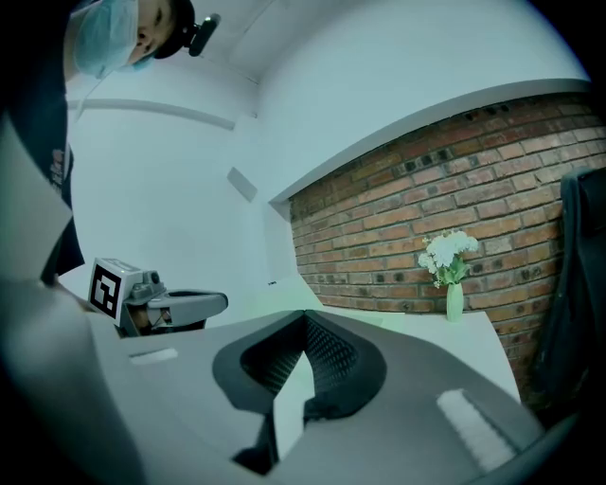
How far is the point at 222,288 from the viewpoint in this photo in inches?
27.03

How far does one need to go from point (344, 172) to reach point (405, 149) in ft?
0.97

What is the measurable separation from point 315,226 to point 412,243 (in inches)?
19.12

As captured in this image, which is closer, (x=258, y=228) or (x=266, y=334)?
(x=266, y=334)

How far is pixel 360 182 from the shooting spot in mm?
591

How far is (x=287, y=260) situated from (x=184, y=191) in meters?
0.74

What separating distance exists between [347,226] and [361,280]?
255 millimetres

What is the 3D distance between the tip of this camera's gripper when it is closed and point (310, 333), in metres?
0.02

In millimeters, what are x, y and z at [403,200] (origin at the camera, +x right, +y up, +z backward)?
(376, 156, -465)

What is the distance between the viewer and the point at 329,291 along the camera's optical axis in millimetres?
727

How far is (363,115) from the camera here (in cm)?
39.5

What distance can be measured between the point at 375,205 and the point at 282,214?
584 mm

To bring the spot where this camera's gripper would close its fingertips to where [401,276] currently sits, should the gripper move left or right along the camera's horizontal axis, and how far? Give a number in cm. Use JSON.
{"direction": "right", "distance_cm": 38.1}

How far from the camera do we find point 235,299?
0.71 metres

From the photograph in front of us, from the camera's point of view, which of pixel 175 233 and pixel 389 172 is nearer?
pixel 389 172

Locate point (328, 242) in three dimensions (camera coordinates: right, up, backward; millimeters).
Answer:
(122, -3, -732)

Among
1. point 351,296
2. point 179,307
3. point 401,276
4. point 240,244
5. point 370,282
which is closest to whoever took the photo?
point 179,307

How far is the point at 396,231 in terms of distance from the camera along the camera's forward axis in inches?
19.42

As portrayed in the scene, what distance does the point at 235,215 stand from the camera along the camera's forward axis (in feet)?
2.72

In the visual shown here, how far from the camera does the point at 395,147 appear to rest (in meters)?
0.46

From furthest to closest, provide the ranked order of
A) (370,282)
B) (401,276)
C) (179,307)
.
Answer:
(370,282), (401,276), (179,307)

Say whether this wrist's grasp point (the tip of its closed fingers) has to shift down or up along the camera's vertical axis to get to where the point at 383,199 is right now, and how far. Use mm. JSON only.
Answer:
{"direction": "up", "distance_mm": 224}

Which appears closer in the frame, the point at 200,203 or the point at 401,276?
the point at 401,276

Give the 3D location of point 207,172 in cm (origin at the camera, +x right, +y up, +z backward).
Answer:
(-60.6, 43.0, -74.1)

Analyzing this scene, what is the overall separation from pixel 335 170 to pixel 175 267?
37.39 inches

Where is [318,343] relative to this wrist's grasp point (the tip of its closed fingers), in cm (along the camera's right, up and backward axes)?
(1.6, -1.4, 2.5)

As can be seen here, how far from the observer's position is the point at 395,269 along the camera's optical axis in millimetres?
497
